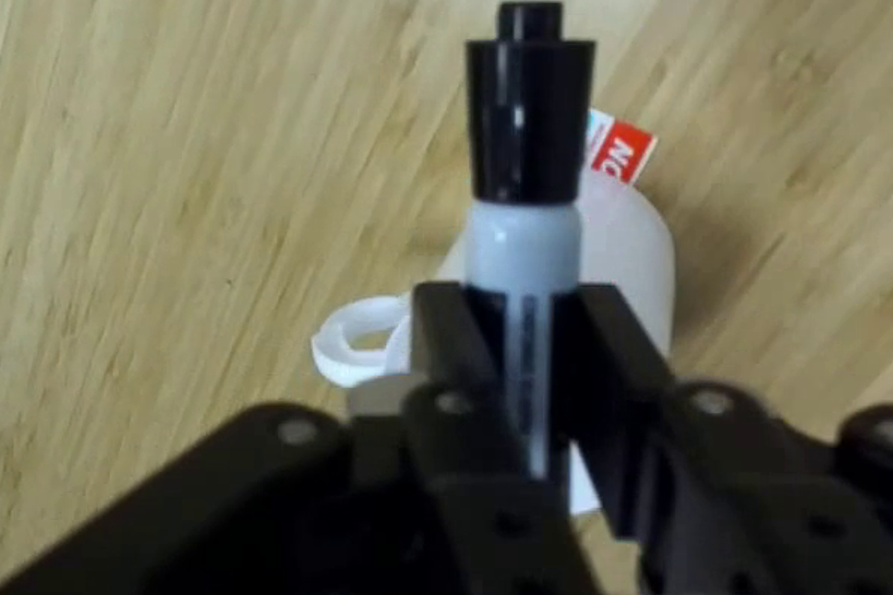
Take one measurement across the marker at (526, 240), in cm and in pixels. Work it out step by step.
Actual size: about 1.6 cm
Edges: (466, 237), (580, 244)
Size in the image = sqrt((580 - 466)^2 + (244 - 237)^2) = 114 px
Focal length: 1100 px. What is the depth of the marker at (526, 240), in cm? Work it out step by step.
Distance from the camera = focal length * actual size / size in the image = 1100 * 1.6 / 114 = 15.4 cm
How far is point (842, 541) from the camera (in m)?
0.10
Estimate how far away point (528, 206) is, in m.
0.16
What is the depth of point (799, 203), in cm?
31.6
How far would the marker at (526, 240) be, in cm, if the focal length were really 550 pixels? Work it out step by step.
Distance from the camera = focal length * actual size / size in the image = 550 * 1.6 / 114 = 7.7 cm
